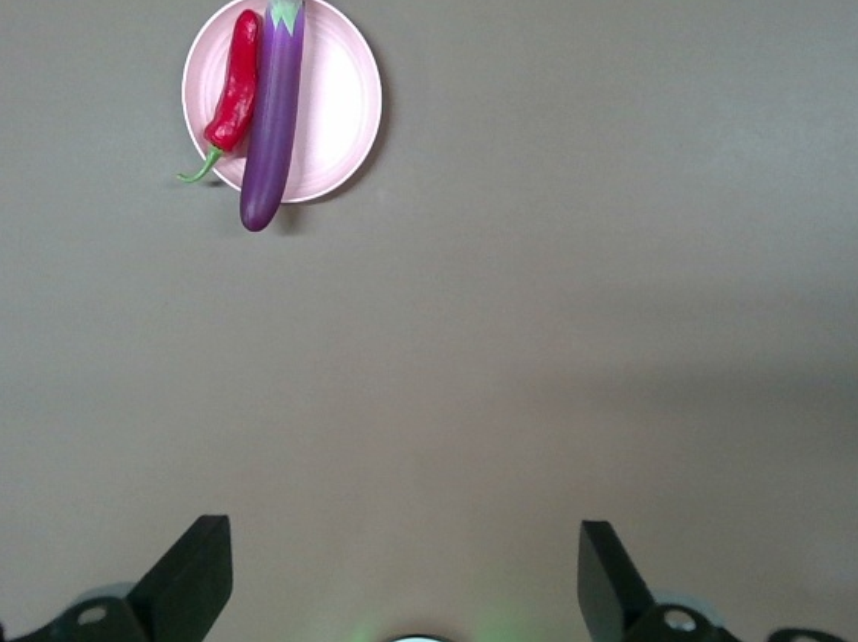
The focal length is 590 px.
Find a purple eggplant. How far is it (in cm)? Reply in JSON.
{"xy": [280, 54], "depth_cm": 53.8}
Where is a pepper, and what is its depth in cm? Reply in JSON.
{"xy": [226, 130], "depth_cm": 56.7}
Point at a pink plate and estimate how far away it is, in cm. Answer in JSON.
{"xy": [338, 122], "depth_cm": 59.5}
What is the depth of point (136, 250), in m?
0.64
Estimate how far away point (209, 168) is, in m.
0.59
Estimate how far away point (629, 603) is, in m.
0.12
